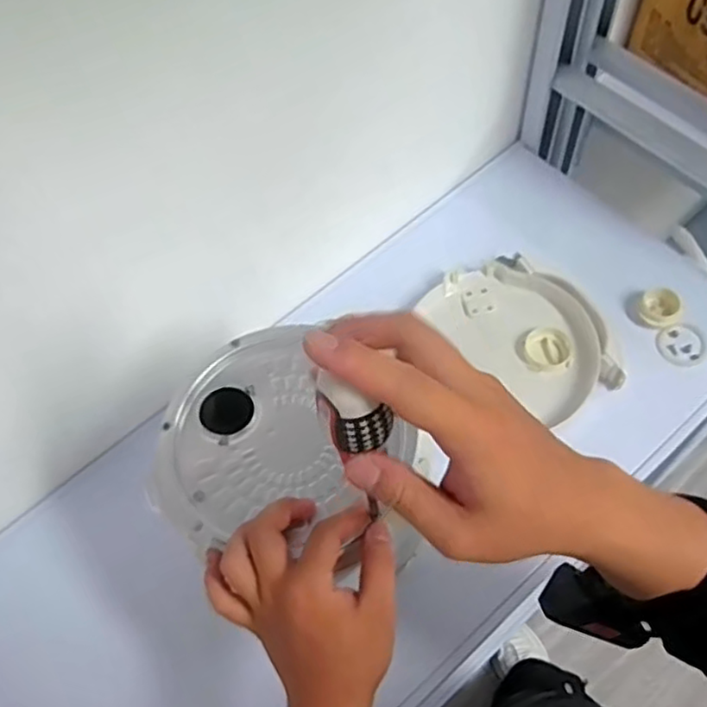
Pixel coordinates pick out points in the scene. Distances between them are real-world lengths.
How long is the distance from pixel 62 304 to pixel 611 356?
56.5 centimetres

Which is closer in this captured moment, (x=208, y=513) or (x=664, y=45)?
(x=208, y=513)

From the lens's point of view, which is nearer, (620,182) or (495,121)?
(495,121)

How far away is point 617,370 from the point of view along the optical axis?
0.701 metres

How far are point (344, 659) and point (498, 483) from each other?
0.589 ft

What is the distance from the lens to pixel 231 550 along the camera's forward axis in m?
0.442

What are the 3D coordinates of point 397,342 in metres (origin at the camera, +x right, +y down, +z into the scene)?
(0.021, -0.003, 0.317)

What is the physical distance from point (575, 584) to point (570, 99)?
2.184 feet

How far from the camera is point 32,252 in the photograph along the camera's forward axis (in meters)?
0.697

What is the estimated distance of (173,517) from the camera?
0.488 metres

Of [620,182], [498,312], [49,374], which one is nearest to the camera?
[49,374]

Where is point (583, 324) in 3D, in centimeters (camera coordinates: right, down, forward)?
(25.1, -2.7, 74.5)

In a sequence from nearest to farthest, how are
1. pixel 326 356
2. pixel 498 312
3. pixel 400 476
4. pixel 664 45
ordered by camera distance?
pixel 326 356 → pixel 400 476 → pixel 498 312 → pixel 664 45

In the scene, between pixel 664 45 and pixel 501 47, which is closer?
pixel 501 47

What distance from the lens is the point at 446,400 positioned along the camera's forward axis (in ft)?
0.949

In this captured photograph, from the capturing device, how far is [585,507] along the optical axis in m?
0.315

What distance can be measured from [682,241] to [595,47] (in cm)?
91.5

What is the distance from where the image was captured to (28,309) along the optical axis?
695 millimetres

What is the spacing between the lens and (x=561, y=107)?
896 mm

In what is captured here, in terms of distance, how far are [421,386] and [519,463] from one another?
61 mm

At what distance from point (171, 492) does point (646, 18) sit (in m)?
0.872

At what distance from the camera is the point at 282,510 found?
0.454 metres

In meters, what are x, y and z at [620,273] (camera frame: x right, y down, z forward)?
(0.324, -0.091, 0.834)
